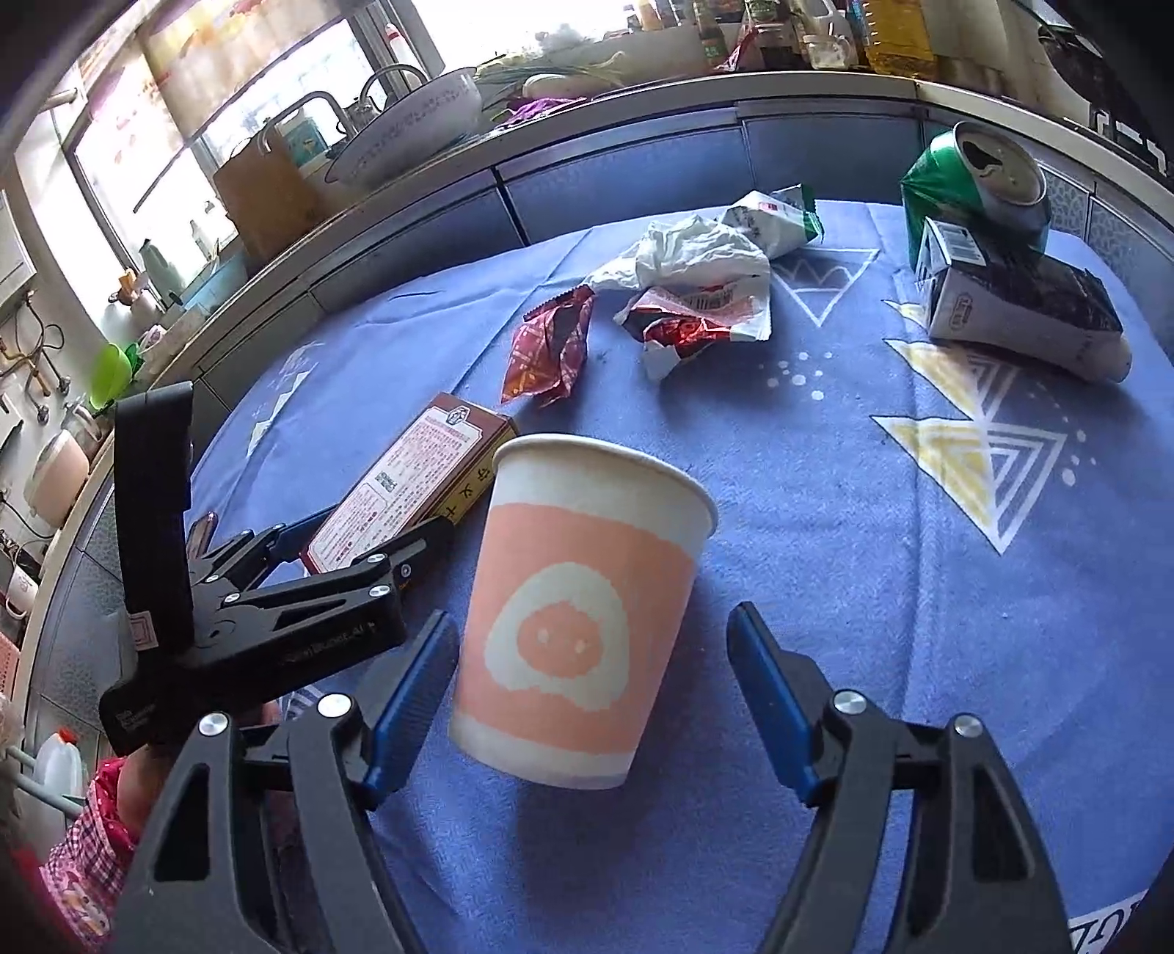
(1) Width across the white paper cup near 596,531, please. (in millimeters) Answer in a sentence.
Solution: The breadth of the white paper cup near 596,531 is about 55 millimeters.
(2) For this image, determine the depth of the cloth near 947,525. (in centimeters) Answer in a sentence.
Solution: In this image, the depth of the cloth near 947,525 is roughly 12.6 centimeters.
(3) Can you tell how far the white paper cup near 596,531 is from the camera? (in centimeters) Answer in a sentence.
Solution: The range from the camera to the white paper cup near 596,531 is 10.4 centimeters.
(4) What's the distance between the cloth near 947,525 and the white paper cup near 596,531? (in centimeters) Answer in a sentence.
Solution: Measured in 3D, the distance from the cloth near 947,525 to the white paper cup near 596,531 is 13.1 centimeters.
